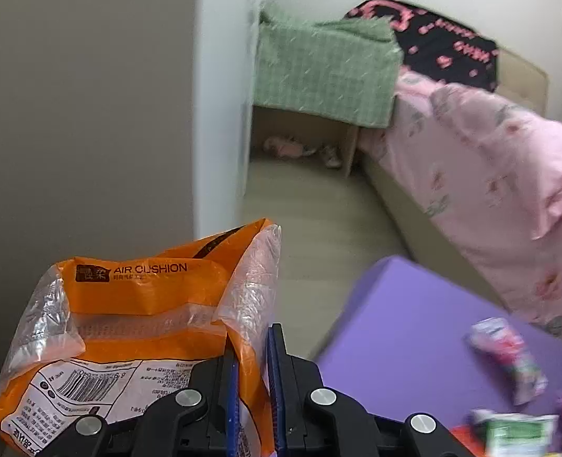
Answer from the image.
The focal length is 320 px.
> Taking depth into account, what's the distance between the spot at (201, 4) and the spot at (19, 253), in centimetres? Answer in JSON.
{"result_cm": 29.5}
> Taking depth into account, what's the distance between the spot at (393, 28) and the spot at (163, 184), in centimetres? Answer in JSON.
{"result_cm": 187.2}
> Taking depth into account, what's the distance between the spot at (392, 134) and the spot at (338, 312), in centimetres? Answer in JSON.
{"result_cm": 90.9}
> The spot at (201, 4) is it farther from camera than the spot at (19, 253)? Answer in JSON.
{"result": false}
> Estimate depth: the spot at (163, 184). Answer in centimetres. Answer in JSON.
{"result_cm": 23.5}
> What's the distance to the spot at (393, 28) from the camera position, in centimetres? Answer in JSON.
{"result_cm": 153.0}
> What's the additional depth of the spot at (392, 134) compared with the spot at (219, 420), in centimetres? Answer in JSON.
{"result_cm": 136.0}
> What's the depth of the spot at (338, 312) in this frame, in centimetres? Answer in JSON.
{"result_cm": 97.4}
